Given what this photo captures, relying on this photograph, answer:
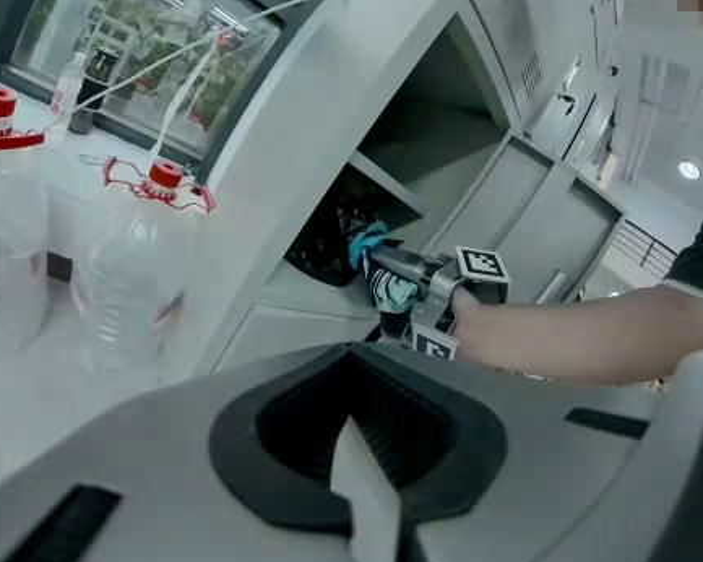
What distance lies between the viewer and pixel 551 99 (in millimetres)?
336

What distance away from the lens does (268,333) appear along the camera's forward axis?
37.6cm

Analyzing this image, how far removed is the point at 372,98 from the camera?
0.207 metres

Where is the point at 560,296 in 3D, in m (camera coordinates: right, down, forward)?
(0.357, 0.042, 0.355)

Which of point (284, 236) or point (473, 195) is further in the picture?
point (473, 195)

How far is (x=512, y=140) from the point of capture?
352 millimetres

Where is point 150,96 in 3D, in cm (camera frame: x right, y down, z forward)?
(-69.7, -59.3, 52.9)

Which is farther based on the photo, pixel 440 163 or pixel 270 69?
pixel 270 69

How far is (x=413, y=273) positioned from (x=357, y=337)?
0.256 metres

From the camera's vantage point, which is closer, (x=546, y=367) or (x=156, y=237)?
(x=546, y=367)

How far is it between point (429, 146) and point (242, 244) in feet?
1.447

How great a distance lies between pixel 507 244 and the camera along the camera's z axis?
385 mm

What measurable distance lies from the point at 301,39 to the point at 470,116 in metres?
0.595

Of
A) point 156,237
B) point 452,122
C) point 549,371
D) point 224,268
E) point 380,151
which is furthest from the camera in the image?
point 380,151

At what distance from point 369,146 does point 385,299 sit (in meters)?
0.481

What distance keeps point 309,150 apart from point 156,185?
33.5cm

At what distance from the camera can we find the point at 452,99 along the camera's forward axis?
40.3 centimetres

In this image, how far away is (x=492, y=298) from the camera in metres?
0.304

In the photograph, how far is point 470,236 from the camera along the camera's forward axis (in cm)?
41.4

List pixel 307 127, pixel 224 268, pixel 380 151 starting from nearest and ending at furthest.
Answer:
pixel 307 127, pixel 224 268, pixel 380 151

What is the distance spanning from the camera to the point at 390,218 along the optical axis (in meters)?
0.522

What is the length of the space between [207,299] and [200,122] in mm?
707

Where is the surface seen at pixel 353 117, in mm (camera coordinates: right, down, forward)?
(3, -166, 214)
